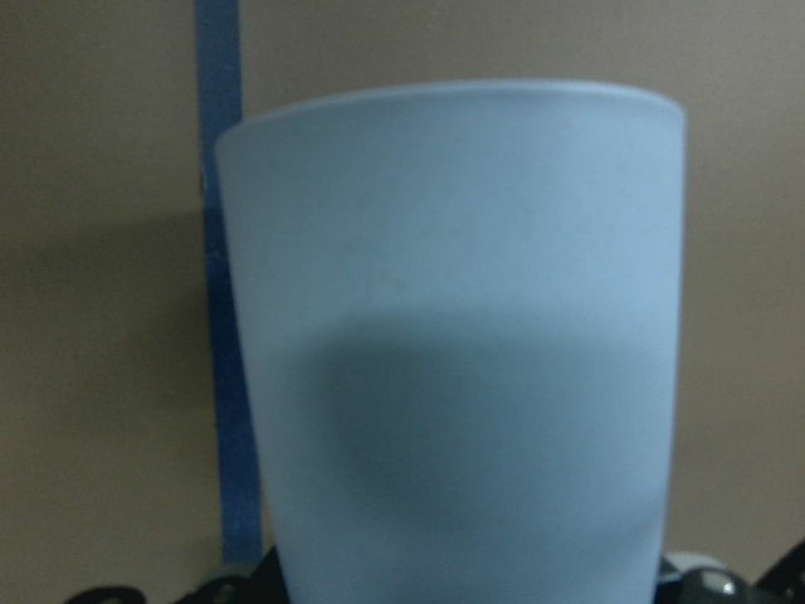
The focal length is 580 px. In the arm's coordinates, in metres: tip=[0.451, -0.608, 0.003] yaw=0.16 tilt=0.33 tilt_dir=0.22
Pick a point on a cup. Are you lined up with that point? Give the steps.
Cup: at (457, 251)
Going straight down, the gripper lands at: (434, 499)
Offset right in the picture ≈ -0.028 m (measured parallel to the ground, though from here the point appears right of the landing spot)
Offset up in the picture ≈ 0.072 m
Picture right, in the arm's axes = (cos(yaw), sin(yaw)) = (cos(0.16), sin(0.16)) = (0.987, 0.159)
Picture up, in the arm's axes = (-sin(yaw), cos(yaw)) = (-0.159, 0.987)
Move = offset right × picture right + offset up × picture up = -0.028 × (0.987, 0.159) + 0.072 × (-0.159, 0.987) = (-0.039, 0.067) m
Goal = tip + move = (0.451, -0.608) + (-0.039, 0.067) = (0.412, -0.541) m
Distance to move = √((-0.039)² + 0.067²) = 0.078 m
Lined up (within 0.02 m)? 0.078 ≥ 0.02, so no
